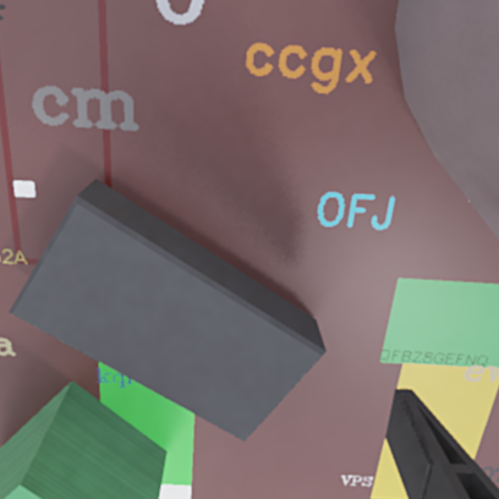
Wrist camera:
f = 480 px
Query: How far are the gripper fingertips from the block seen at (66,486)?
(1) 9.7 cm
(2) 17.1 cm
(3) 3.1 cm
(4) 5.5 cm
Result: 4
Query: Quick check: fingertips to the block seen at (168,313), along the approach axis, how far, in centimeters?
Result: 2.9 cm
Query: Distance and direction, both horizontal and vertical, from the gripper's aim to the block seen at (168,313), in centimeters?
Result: left 0.8 cm; up 0.8 cm
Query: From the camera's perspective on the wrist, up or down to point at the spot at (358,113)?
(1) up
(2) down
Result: 1
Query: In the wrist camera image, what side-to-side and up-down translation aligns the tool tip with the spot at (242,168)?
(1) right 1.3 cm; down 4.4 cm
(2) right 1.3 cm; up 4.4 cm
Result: 2
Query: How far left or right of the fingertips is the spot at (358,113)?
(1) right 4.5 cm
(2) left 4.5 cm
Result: 1
